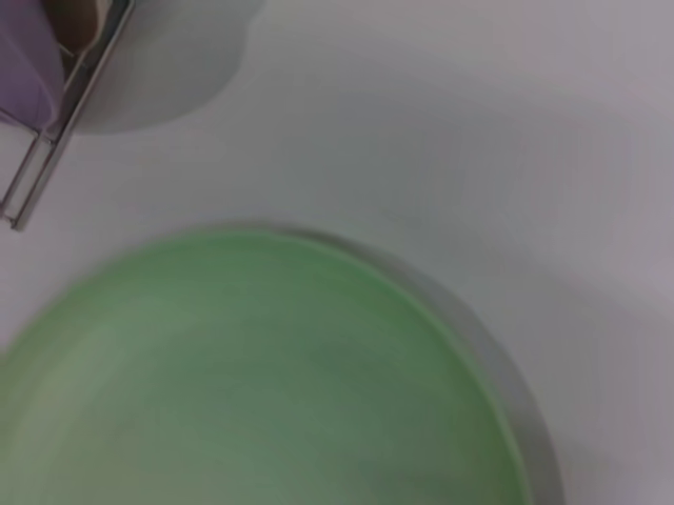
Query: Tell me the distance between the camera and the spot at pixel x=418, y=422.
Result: 20.0 cm.
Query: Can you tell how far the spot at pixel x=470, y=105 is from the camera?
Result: 23.0 cm.
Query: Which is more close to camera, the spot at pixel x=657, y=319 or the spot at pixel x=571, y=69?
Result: The spot at pixel x=657, y=319.
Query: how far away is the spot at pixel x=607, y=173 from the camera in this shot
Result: 21.1 cm.
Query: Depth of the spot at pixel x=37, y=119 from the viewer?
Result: 24.7 cm.
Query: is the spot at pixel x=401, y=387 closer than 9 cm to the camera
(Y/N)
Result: N.
